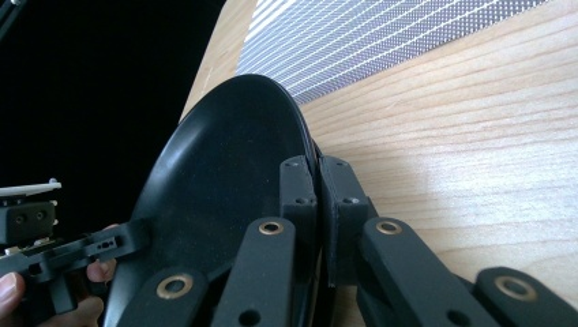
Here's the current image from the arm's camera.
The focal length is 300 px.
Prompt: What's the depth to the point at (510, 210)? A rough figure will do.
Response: 11 centimetres

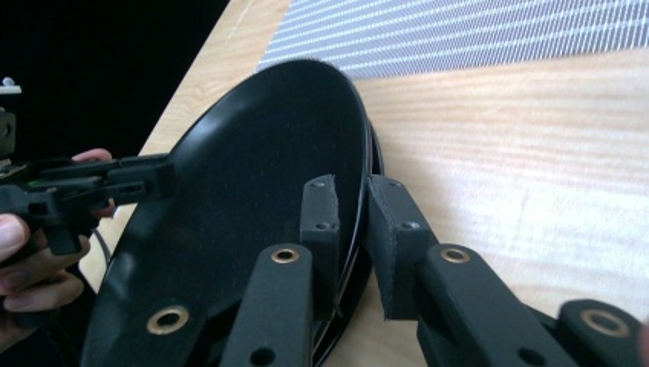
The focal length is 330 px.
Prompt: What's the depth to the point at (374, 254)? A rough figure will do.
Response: 9 centimetres

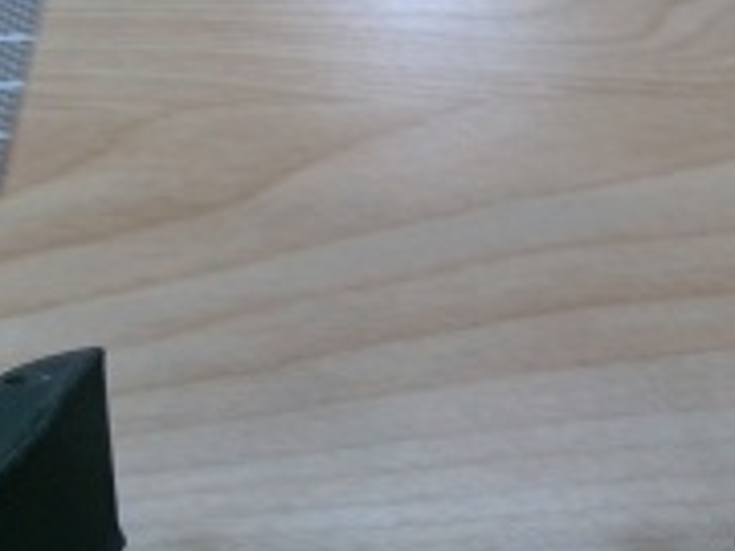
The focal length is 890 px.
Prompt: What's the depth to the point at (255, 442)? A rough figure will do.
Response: 12 centimetres

